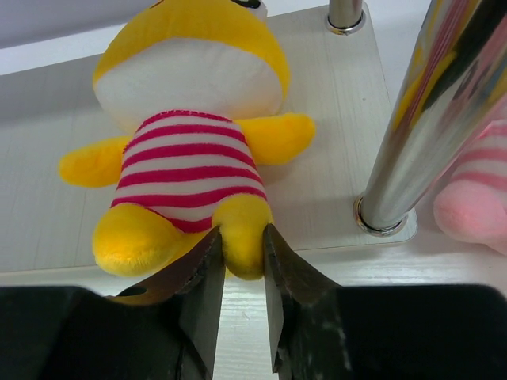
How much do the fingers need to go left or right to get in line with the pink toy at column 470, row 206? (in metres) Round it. Right 0.13 metres.
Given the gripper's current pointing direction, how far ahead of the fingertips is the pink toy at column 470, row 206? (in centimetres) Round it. About 3 centimetres.
